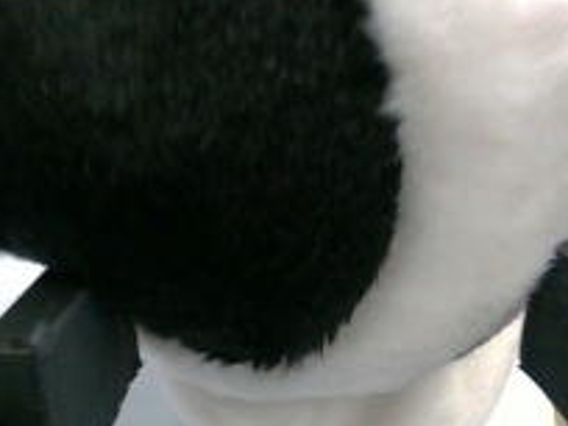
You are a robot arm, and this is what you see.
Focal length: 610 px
### Depth to the panda at (302, 318), please. No need to be exact.
10 cm

### Let me know the depth of pixel (23, 32). No need to be exact.
8 cm

### Find the depth of pixel (71, 87). No need to be exact.
8 cm

### What's the 3D distance the panda at (302, 318) to pixel (71, 87)? No need to be exact.
5 cm

### I'm trying to figure out if pixel (388, 318) or pixel (34, 332) is closer to the camera. Which?
pixel (34, 332)

### ok so pixel (76, 87) and pixel (268, 343), which one is further away from the camera in this shot
pixel (268, 343)

### Depth to pixel (407, 293), please. No need to be exact.
10 cm

